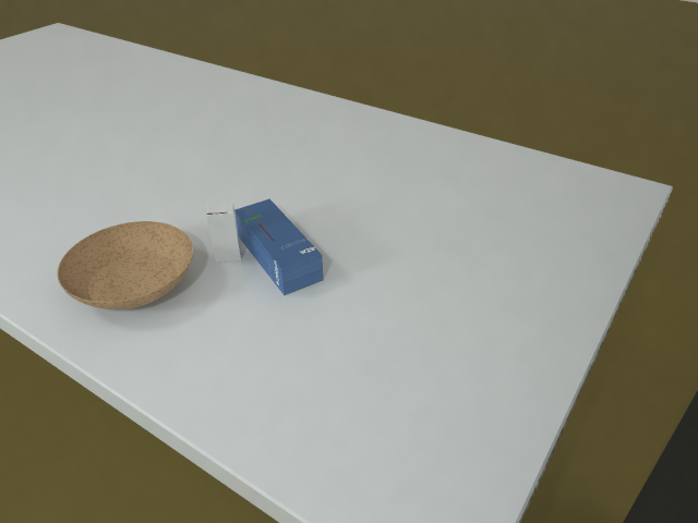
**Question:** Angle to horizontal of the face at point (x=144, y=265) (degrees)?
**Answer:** 0

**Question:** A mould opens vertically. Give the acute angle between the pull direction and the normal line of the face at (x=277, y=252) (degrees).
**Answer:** 1

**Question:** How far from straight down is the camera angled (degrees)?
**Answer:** 51

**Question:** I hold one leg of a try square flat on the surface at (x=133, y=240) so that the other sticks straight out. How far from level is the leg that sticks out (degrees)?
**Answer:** 42

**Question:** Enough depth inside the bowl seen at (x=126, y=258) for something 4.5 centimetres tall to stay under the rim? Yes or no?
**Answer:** No

